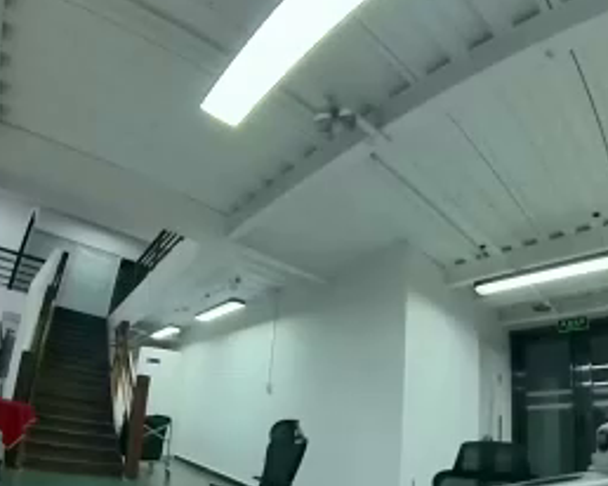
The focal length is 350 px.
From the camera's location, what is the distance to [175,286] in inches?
174.40

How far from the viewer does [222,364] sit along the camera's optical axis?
4.91 m

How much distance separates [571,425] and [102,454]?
233.32 inches

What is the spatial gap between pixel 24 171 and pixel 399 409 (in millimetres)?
3319

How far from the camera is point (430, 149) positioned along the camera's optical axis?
2.23 metres

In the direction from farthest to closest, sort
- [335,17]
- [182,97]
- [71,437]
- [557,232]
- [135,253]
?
[135,253] → [71,437] → [557,232] → [182,97] → [335,17]

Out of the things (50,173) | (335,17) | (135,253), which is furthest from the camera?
(135,253)

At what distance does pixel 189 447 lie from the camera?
483.1cm

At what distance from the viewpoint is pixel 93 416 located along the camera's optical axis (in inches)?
162.17

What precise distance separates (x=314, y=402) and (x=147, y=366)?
406.5 cm

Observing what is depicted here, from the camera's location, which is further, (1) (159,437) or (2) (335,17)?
(1) (159,437)

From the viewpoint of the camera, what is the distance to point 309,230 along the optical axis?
10.651ft

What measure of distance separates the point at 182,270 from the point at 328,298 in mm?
1646

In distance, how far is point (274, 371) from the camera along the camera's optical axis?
12.798 feet

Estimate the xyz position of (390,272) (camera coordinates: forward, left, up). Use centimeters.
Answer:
(318.8, -78.1, -25.1)

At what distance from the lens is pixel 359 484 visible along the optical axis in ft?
7.90

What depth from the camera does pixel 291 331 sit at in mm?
3970

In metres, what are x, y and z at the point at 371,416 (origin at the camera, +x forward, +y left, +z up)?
(2.648, -0.560, -1.412)

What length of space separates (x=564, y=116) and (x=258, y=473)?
422.2 centimetres

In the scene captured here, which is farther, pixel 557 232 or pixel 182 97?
pixel 557 232

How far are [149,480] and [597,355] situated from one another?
19.002 ft

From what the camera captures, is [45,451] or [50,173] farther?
[45,451]

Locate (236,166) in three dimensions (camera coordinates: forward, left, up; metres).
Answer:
(2.591, 0.476, 0.556)
